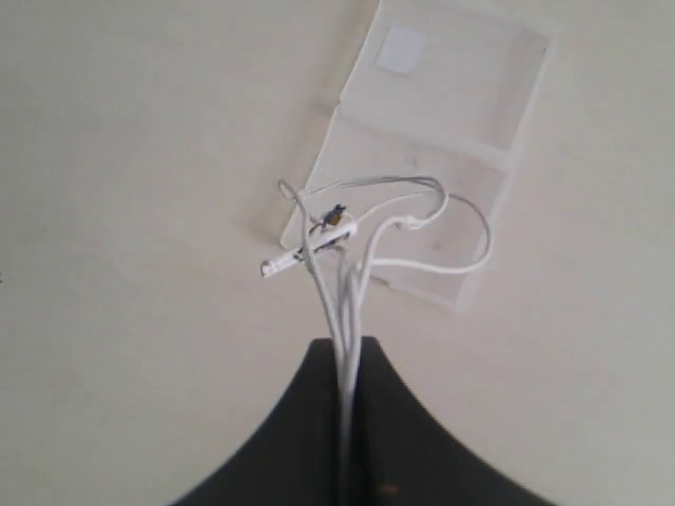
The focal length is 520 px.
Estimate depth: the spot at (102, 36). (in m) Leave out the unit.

0.353

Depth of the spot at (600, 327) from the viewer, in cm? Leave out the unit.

29.2

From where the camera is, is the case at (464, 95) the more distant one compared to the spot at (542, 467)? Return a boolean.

true

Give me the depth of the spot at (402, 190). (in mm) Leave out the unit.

313

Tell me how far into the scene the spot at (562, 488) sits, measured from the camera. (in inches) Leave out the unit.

10.9

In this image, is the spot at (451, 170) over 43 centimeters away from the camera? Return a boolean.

false

